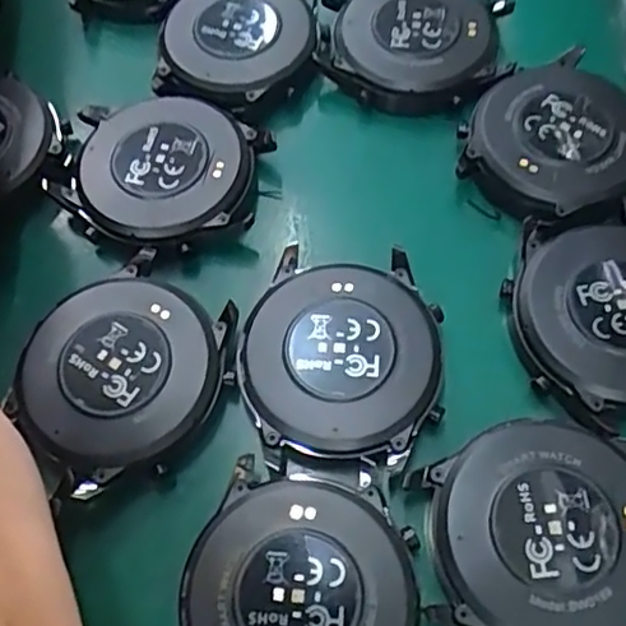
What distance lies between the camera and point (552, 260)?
16.6 cm

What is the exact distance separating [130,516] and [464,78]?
0.453ft

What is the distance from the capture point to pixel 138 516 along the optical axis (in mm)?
155

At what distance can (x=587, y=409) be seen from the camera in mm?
152

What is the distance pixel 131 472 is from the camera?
153mm

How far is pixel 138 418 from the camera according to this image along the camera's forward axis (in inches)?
6.05

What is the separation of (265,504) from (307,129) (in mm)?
109

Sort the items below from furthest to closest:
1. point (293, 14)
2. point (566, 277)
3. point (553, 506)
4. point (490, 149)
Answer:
1. point (293, 14)
2. point (490, 149)
3. point (566, 277)
4. point (553, 506)

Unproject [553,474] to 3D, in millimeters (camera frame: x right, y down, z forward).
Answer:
(48, 32, 143)

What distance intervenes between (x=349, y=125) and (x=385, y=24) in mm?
31

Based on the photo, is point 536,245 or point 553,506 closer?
point 553,506

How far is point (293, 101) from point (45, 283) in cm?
8.3

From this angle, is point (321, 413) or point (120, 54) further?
point (120, 54)

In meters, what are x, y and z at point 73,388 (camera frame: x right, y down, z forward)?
(-0.052, 0.016, 0.157)

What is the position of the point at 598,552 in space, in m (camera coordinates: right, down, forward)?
(0.054, 0.045, 0.137)

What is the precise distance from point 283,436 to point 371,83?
102 millimetres

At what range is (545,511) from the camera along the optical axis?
0.141 metres

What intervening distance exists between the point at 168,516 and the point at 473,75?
13.6 cm

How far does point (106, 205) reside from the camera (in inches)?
7.08

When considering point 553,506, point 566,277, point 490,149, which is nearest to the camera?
point 553,506

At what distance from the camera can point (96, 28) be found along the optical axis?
222 mm

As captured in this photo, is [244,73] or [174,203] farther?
[244,73]

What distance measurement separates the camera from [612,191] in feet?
0.568
